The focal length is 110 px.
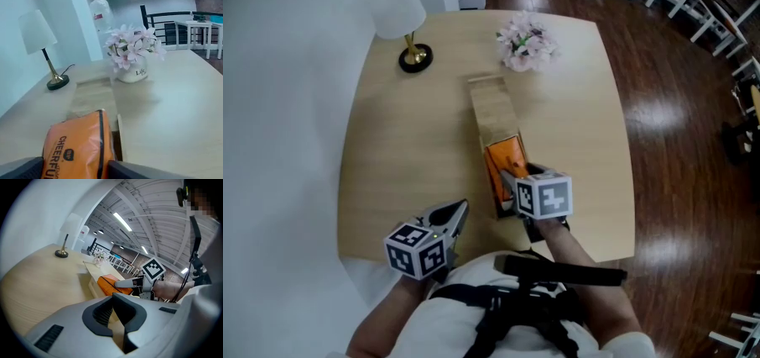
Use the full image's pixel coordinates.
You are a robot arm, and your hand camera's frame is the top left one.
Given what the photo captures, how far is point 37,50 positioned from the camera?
43.6cm

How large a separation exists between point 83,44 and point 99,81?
0.826 m

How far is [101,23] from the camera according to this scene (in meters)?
1.539

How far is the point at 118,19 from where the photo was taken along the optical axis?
4.914m

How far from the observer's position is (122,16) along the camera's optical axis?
15.910 feet

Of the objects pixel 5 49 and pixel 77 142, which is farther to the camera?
pixel 5 49

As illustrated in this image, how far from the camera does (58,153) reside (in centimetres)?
7.8

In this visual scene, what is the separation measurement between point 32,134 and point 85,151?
31.0 cm

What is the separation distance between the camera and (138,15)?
4.740 metres

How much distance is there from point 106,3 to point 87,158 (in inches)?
72.65

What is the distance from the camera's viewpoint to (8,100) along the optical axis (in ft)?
1.511

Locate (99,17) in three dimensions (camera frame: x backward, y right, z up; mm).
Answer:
(-1494, -124, 1012)

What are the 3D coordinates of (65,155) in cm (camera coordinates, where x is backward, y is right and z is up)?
(-7.8, -3.6, -5.4)

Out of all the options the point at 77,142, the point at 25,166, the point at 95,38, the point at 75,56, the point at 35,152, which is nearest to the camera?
the point at 25,166

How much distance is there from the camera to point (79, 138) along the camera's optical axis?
3.53 inches

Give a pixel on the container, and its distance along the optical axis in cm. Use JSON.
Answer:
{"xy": [93, 96], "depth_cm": 27.8}

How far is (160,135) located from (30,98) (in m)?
0.596

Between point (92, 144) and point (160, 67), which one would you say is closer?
point (92, 144)
